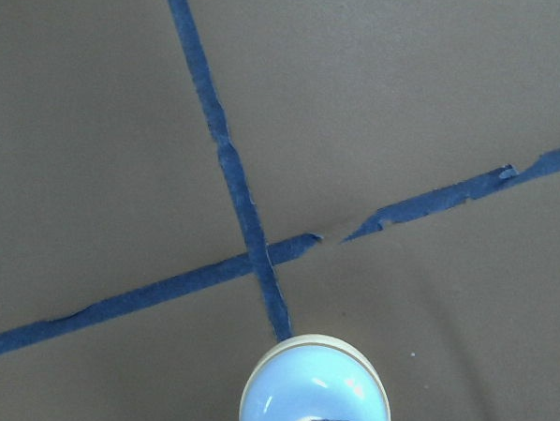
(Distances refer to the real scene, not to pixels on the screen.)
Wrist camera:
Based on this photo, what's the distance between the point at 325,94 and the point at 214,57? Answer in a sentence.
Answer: The real-world distance between the point at 325,94 and the point at 214,57 is approximately 0.061 metres.
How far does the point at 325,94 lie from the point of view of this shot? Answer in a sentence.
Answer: The range from the camera to the point at 325,94 is 0.217 metres.
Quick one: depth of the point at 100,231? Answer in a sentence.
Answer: Looking through the camera, the point at 100,231 is about 0.221 metres away.
